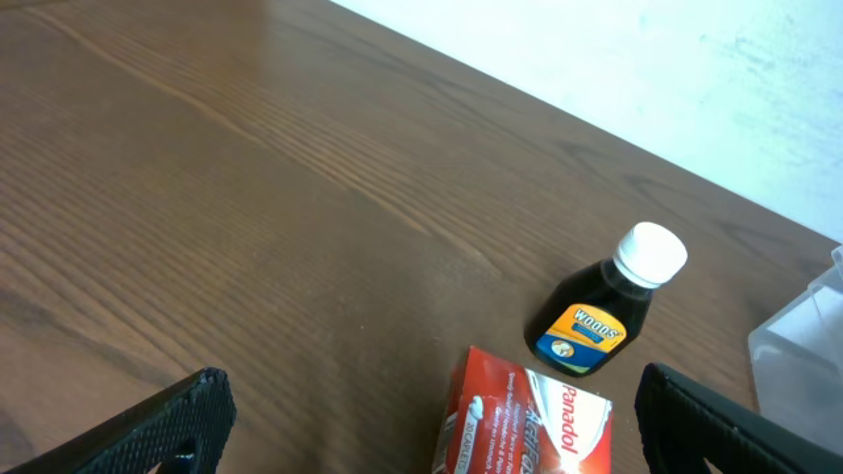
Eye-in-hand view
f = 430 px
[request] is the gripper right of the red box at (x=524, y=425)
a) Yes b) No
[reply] b
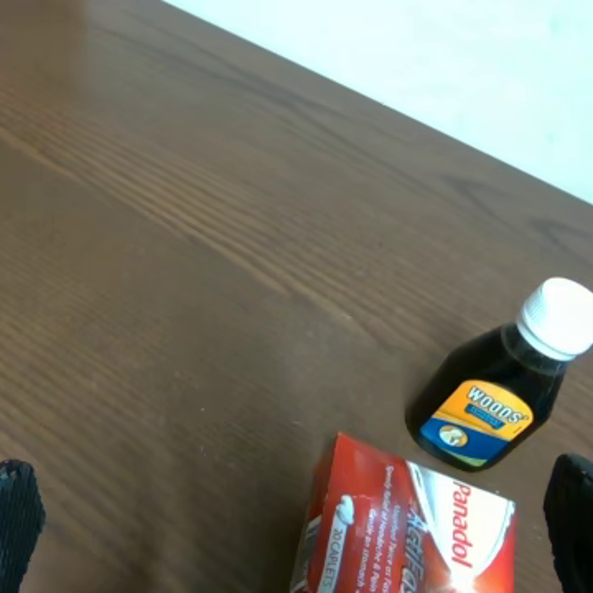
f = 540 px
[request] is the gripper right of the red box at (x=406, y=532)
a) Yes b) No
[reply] b
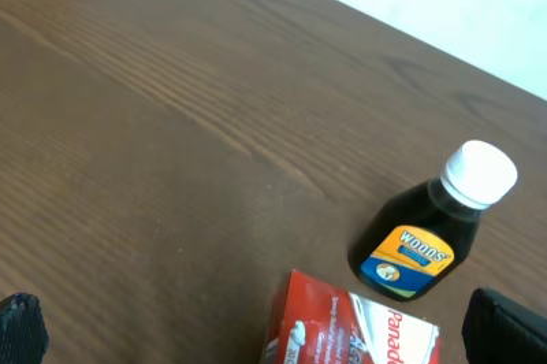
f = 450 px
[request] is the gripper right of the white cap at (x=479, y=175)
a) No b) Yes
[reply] a
